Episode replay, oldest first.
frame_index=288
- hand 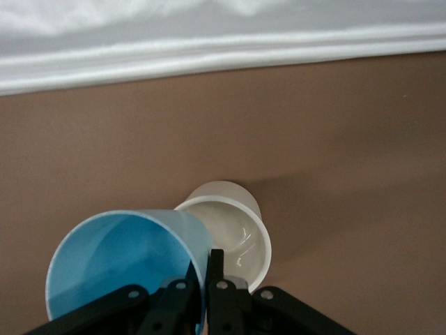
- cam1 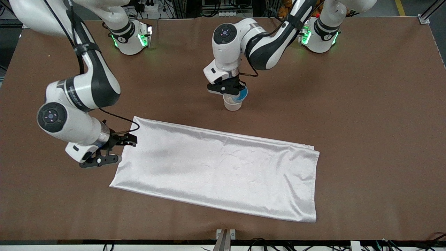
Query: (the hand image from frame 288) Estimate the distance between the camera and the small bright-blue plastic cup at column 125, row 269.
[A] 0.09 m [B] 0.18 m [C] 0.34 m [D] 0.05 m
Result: B
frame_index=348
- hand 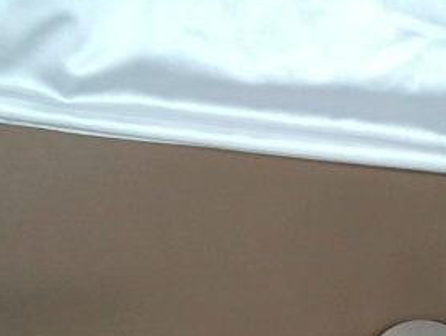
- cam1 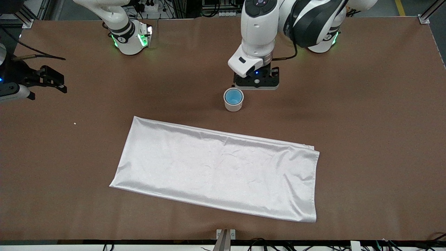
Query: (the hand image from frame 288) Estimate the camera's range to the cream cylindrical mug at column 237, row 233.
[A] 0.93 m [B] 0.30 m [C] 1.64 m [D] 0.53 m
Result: B
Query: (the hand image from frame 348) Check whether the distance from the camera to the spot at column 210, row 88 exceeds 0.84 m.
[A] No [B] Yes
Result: A
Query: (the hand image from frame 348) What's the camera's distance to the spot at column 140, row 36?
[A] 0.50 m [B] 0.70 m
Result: A
